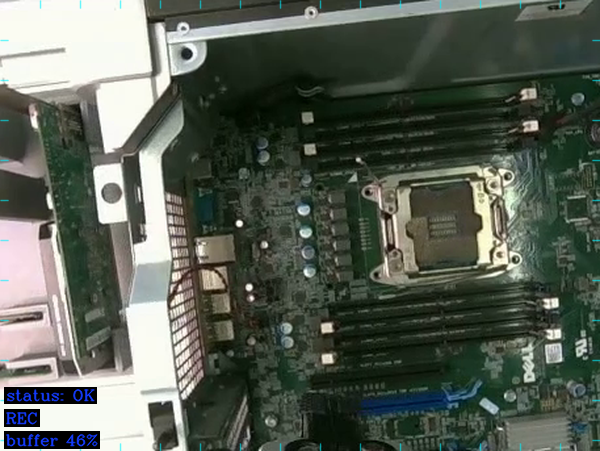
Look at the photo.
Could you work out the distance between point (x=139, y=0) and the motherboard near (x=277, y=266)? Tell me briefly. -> The actual distance between point (x=139, y=0) and the motherboard near (x=277, y=266) is close to 192 mm.
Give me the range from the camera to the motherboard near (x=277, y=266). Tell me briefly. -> The z-distance from the camera to the motherboard near (x=277, y=266) is 352 mm.
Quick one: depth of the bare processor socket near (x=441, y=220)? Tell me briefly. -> The bare processor socket near (x=441, y=220) lies at roughly 348 mm from the camera.
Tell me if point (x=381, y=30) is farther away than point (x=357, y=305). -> no
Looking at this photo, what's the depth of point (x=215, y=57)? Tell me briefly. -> Relative to the camera, point (x=215, y=57) sits at a depth of 251 mm.
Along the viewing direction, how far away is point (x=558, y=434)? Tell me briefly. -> Relative to the camera, point (x=558, y=434) sits at a depth of 340 mm.
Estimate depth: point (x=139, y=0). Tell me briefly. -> Point (x=139, y=0) appears at a camera distance of 204 mm.
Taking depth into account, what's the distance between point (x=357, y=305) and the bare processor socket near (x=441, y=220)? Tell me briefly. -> The estimated distance from the bare processor socket near (x=441, y=220) to point (x=357, y=305) is 80 mm.
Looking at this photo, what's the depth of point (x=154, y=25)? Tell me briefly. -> The estimated depth of point (x=154, y=25) from the camera is 206 mm.
